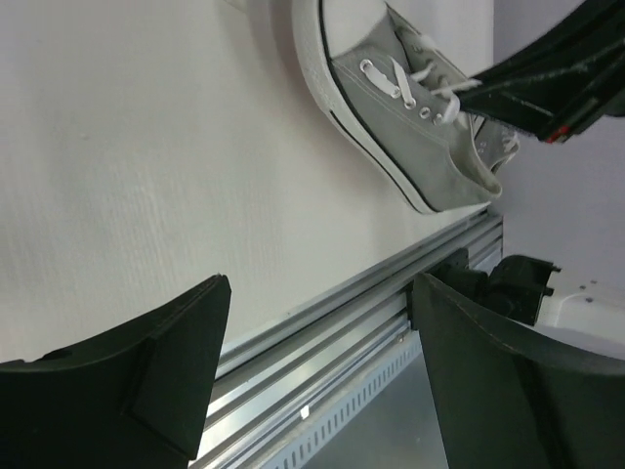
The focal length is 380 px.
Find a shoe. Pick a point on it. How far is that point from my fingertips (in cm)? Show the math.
Where the fingertips would meet: at (319, 284), depth ≈ 14.9 cm
Shoe: at (378, 77), depth ≈ 28.0 cm
Forward = object depth - fingertip depth = 28.0 - 14.9 = 13.1 cm
Right of the fingertips ≈ 4.4 cm
Down from the fingertips ≈ -13.5 cm
Distance = √(forward² + right² + down²) = √(13.1² + 4.4² + (-13.5)²) = 19.3 cm
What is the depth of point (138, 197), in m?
0.24
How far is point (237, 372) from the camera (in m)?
0.32
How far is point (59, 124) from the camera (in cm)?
20.5
